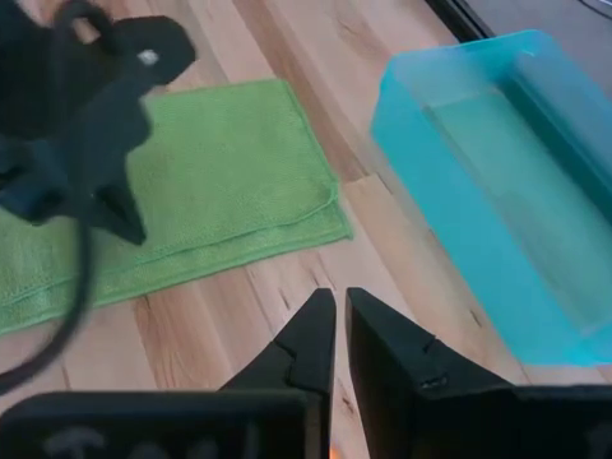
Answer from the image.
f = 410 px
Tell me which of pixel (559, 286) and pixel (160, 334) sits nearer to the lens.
pixel (160, 334)
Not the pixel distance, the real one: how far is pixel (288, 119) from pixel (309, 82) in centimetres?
about 5.3 centimetres
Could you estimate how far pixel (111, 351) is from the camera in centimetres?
about 24.7 centimetres
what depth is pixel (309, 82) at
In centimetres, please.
about 38.8 centimetres
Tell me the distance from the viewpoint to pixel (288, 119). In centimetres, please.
about 36.0 centimetres
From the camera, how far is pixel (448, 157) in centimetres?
about 29.0 centimetres
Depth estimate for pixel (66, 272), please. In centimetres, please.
about 26.1 centimetres
